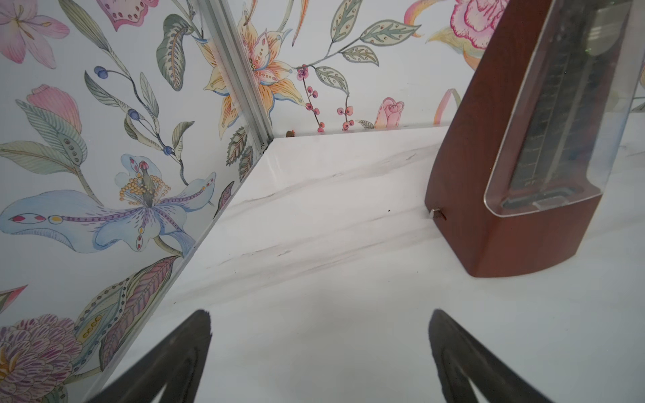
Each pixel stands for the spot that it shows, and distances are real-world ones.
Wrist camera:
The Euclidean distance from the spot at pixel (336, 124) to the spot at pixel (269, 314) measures 37 cm.
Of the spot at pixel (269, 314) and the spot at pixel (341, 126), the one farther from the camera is the spot at pixel (341, 126).
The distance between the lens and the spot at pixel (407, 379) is 16 cm.
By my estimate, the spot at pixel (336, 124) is 47 cm from the camera.
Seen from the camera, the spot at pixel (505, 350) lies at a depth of 16 cm.
